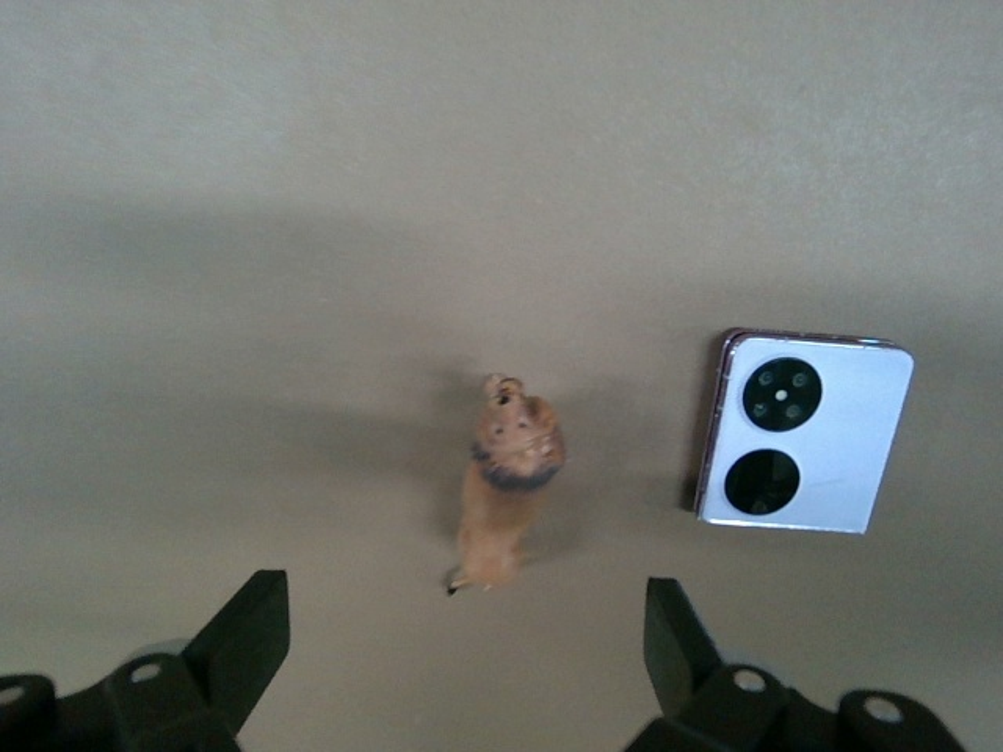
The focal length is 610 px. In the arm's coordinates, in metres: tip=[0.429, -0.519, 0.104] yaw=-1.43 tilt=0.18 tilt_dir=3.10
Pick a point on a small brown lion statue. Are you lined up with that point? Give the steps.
Small brown lion statue: pixel (510, 486)
Going straight down, the gripper lands at: (483, 508)
Gap right in the picture ≈ 0.011 m
Gap up in the picture ≈ 0.018 m
Picture right, in the arm's axes = (cos(yaw), sin(yaw)) = (cos(-1.43), sin(-1.43)) = (0.140, -0.990)
Picture up, in the arm's axes = (-sin(yaw), cos(yaw)) = (0.990, 0.140)
Move = gap right × picture right + gap up × picture up = 0.011 × (0.140, -0.990) + 0.018 × (0.990, 0.140) = (0.019, -0.008) m
New position = tip + move = (0.429, -0.519) + (0.019, -0.008) = (0.448, -0.527) m
Length of the move = √(0.019² + (-0.008)²) = 0.021 m
Lined up (within 0.02 m)? 0.021 ≥ 0.02, so no
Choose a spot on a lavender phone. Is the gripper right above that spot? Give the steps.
Lavender phone: pixel (806, 431)
Going straight down, the gripper lands at: (483, 508)
Gap right in the picture ≈ 0.130 m
Gap up in the picture ≈ 0.017 m
Picture right, in the arm's axes = (cos(yaw), sin(yaw)) = (cos(-1.43), sin(-1.43)) = (0.140, -0.990)
Picture up, in the arm's axes = (-sin(yaw), cos(yaw)) = (0.990, 0.140)
Move = gap right × picture right + gap up × picture up = 0.130 × (0.140, -0.990) + 0.017 × (0.990, 0.140) = (0.035, -0.126) m
New position = tip + move = (0.429, -0.519) + (0.035, -0.126) = (0.464, -0.645) m
Length of the move = √(0.035² + (-0.126)²) = 0.131 m
Lined up (within 0.02 m)? 0.131 ≥ 0.02, so no
